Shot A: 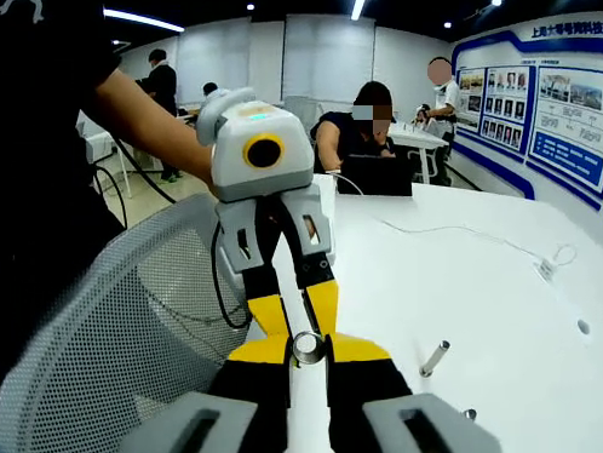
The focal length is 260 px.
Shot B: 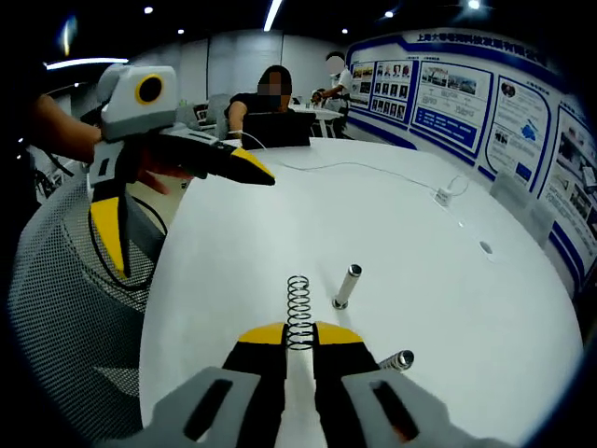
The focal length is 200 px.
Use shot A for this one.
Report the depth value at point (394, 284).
The distance between the lens and point (394, 284) is 38.4 cm.

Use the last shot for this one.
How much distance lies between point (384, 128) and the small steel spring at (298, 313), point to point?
A string stretched from point (384, 128) to the small steel spring at (298, 313) would measure 354.0 cm.

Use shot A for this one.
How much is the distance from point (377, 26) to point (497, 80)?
Point (377, 26) and point (497, 80) are 247.0 cm apart.

